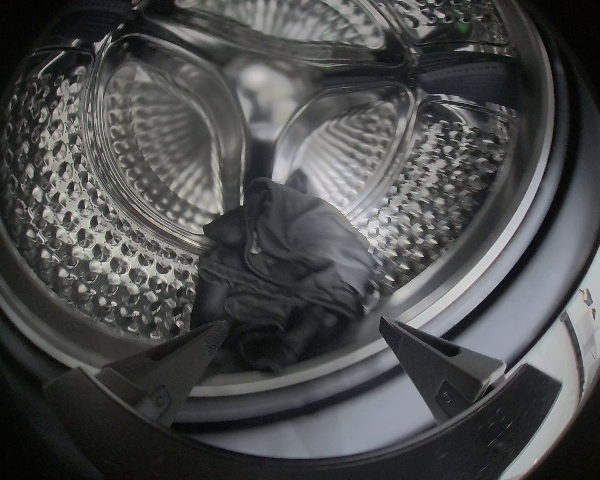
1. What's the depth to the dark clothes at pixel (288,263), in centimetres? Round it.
about 14 cm
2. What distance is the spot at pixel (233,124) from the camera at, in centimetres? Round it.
about 14 cm
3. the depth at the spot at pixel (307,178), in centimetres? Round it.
about 25 cm
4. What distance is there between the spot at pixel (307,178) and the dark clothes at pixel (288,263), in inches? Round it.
about 6 in
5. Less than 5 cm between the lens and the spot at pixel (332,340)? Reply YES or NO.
NO
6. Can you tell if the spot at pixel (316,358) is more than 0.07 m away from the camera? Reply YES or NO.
YES
